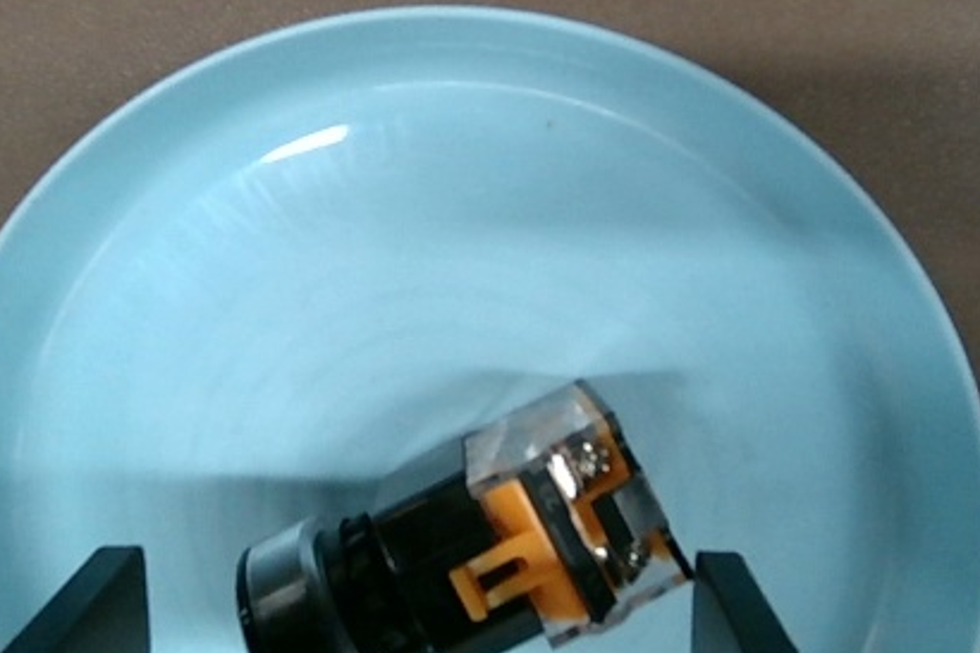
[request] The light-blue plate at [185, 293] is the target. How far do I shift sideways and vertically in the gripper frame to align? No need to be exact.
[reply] left by 4 centimetres, up by 5 centimetres
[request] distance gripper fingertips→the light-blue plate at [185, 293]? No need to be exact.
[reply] 7 centimetres
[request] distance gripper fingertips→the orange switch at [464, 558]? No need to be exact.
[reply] 2 centimetres
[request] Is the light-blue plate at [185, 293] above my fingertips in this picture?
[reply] yes
